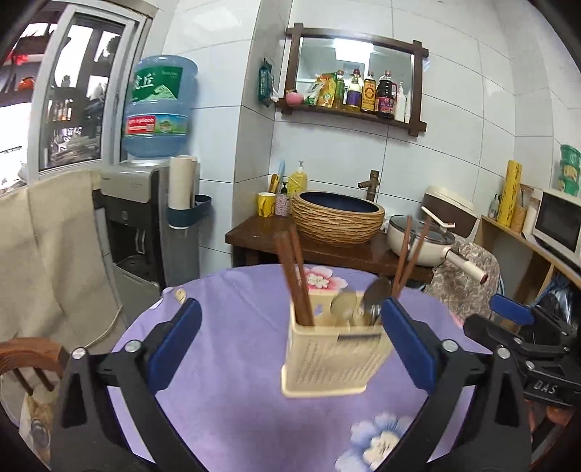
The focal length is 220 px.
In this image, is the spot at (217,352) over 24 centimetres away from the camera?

Yes.

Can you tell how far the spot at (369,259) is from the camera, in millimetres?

738 millimetres.

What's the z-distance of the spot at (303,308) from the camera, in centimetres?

24.1 centimetres.

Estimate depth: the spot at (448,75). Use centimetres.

75.0 centimetres.

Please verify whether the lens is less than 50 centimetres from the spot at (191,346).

Yes.

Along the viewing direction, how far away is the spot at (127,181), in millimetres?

573 millimetres.

